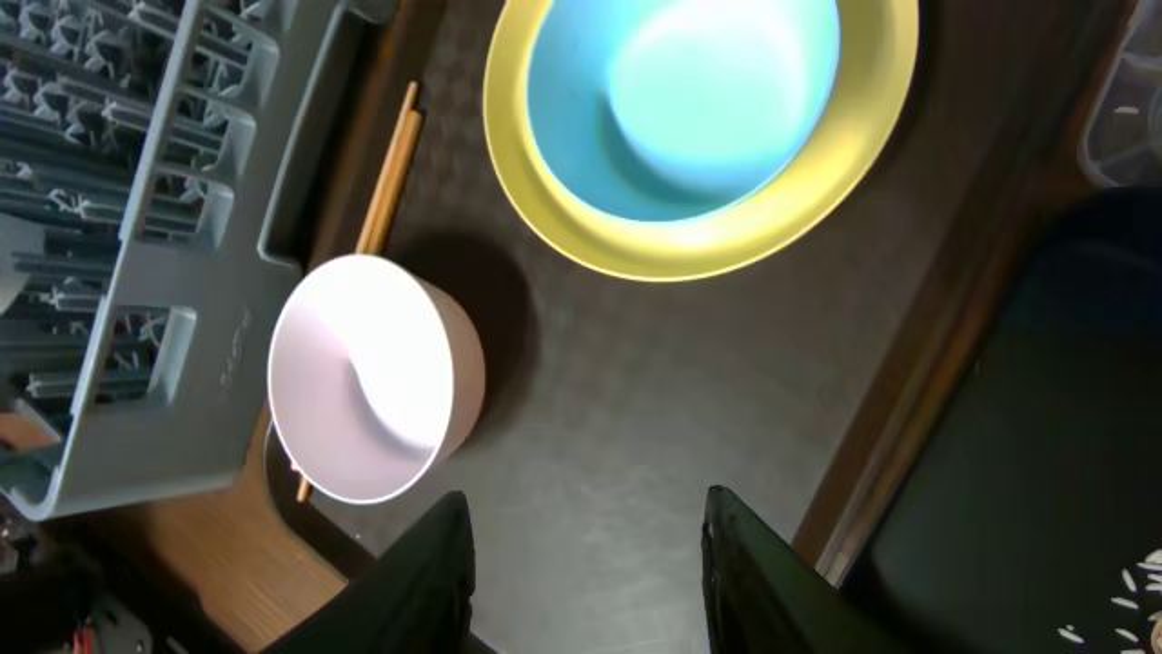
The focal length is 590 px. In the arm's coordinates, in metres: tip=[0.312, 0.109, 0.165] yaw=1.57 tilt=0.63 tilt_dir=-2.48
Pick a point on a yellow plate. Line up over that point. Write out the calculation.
Yellow plate: pixel (676, 251)
Spot straight below the gripper: (741, 426)
Offset right in the image ≈ -0.026 m
Offset up in the image ≈ 0.075 m
Image right, in the arm's axes = (cos(yaw), sin(yaw)) = (cos(1.57), sin(1.57)) = (0.001, 1.000)
Image up, in the arm's axes = (-sin(yaw), cos(yaw)) = (-1.000, 0.001)
Move = offset right × image right + offset up × image up = -0.026 × (0.001, 1.000) + 0.075 × (-1.000, 0.001) = (-0.075, -0.026) m
Target = tip + move = (0.312, 0.109) + (-0.075, -0.026) = (0.237, 0.083) m
Distance to move = √((-0.075)² + (-0.026)²) = 0.079 m
Already lined up (within 0.02 m)? 0.079 ≥ 0.02, so no
